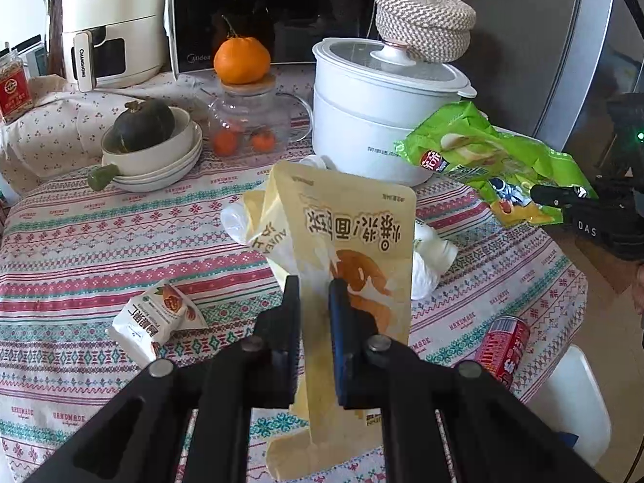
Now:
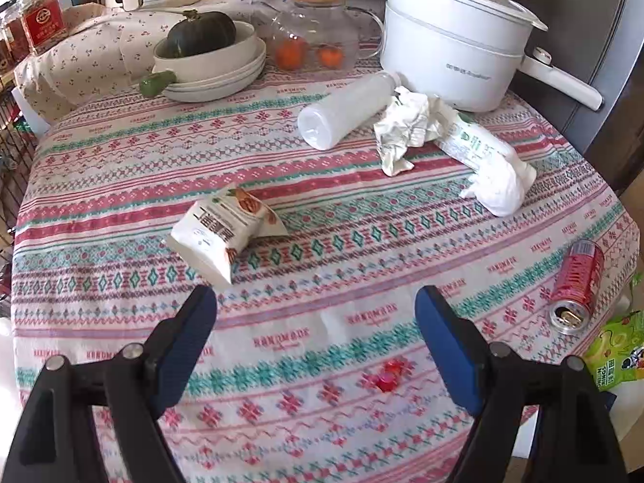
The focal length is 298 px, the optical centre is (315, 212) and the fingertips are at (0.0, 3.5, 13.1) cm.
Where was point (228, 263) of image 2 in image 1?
[154, 353]
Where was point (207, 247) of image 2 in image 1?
[139, 339]
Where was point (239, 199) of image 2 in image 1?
[165, 298]
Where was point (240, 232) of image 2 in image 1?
[163, 329]
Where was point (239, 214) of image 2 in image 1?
[163, 312]
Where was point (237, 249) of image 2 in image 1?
[161, 342]
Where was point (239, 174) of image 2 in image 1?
[170, 269]
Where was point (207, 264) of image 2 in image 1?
[139, 353]
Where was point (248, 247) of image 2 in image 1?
[173, 338]
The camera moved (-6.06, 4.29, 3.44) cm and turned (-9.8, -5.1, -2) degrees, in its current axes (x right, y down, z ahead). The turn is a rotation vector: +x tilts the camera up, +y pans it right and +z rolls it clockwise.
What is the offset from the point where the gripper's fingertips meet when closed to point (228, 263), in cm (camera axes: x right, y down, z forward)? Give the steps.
In image 1: (154, 353)
Lens distortion: too large to triangulate
Estimated depth ~ 20.3 cm
Right of the camera ~ -6.1 cm
Down from the camera ~ 3.6 cm
Offset = (right, down, depth) - fingertips = (-6.1, 3.6, 20.3) - (0.0, 3.5, 13.1) = (-6.1, 0.1, 7.2) cm
If I closed now, would that point be between the fingertips? no
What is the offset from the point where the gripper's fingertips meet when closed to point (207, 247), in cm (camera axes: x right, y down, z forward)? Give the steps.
In image 1: (139, 339)
Lens distortion: too large to triangulate
Estimated depth ~ 21.0 cm
Right of the camera ~ -7.9 cm
Down from the camera ~ 2.6 cm
Offset = (right, down, depth) - fingertips = (-7.9, 2.6, 21.0) - (0.0, 3.5, 13.1) = (-7.9, -0.9, 7.9) cm
If I closed now, would that point be between the fingertips? no
